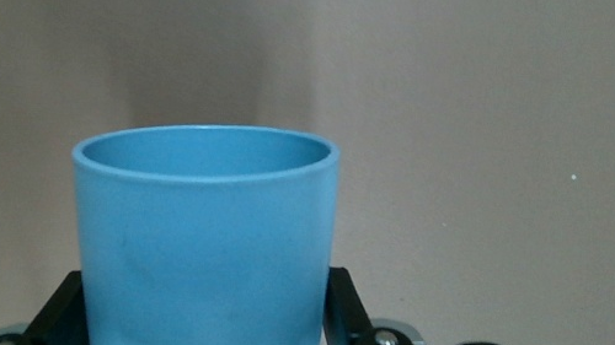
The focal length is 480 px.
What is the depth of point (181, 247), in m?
0.115
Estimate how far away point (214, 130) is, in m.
0.186
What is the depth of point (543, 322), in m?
0.256
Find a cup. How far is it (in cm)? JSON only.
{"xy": [206, 220], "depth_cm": 11.4}
